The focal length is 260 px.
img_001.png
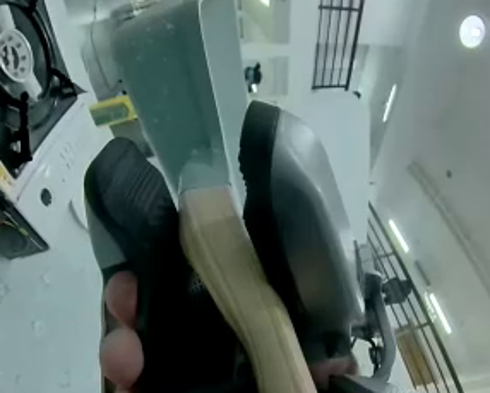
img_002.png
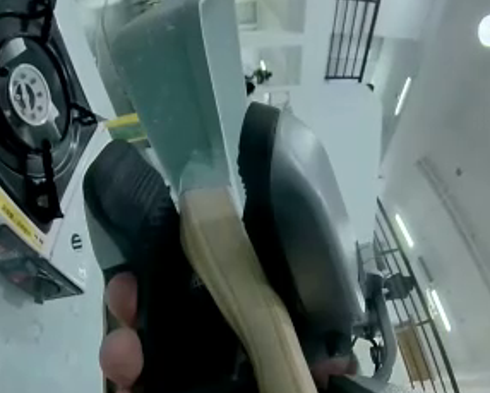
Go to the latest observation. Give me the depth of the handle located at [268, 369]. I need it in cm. Depth: 6.9 cm.
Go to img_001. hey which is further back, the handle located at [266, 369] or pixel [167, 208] Pixel [167, 208], I'd say.
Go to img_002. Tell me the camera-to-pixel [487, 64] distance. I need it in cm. About 308.3 cm.
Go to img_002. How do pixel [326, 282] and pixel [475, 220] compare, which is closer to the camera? Pixel [326, 282] is closest.
